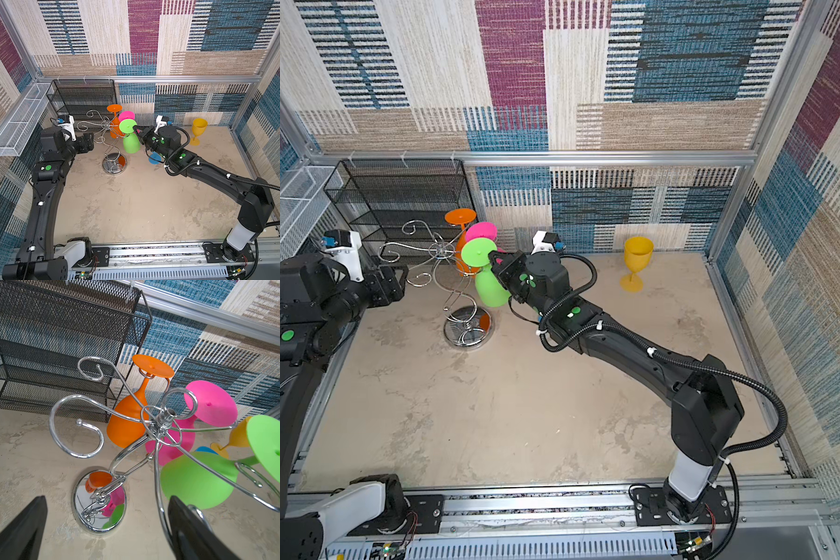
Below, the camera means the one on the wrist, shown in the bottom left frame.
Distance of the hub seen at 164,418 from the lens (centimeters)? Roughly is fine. 19 cm
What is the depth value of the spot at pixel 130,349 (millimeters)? 479 mm
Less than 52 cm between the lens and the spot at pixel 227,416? yes
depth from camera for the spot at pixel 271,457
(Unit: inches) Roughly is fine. 7 in
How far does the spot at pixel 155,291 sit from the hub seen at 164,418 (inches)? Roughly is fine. 12 in
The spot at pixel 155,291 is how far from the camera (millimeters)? 343 mm
